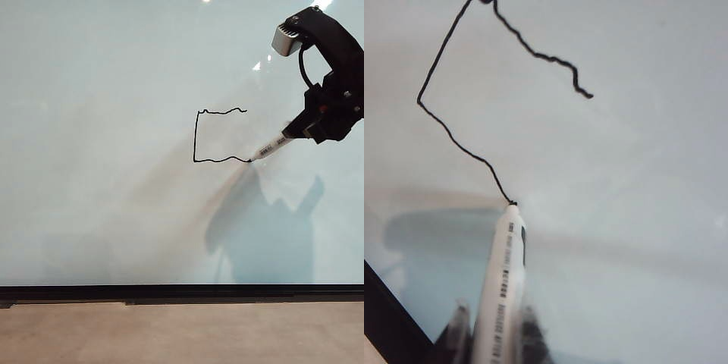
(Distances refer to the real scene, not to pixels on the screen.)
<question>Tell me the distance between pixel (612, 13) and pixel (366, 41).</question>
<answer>6.0 in</answer>
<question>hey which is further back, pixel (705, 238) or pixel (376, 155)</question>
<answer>pixel (376, 155)</answer>
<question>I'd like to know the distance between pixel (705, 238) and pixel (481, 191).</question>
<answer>4.5 in</answer>
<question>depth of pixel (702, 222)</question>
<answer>5.4 in</answer>
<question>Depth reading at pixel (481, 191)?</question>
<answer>7.7 in</answer>
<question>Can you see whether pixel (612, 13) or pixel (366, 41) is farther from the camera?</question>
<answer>pixel (366, 41)</answer>
